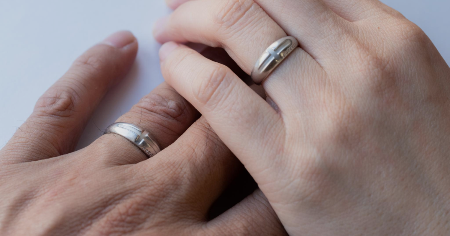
The real-world distance between the engraved ring at column 135, row 137 and the point at column 393, row 130 is approximately 8.8 cm.
The segment joining the point at column 339, row 149 and the point at column 314, row 67 has a length of 2.8 cm.
Looking at the point at column 339, row 149 and the engraved ring at column 135, row 137, the one further back is the engraved ring at column 135, row 137.
The estimated depth of the point at column 20, row 194 from the camera is 14.0 cm.
The depth at the point at column 314, row 67 is 13.9 cm.
The distance from the camera to the point at column 393, row 130 is 13.7 cm.
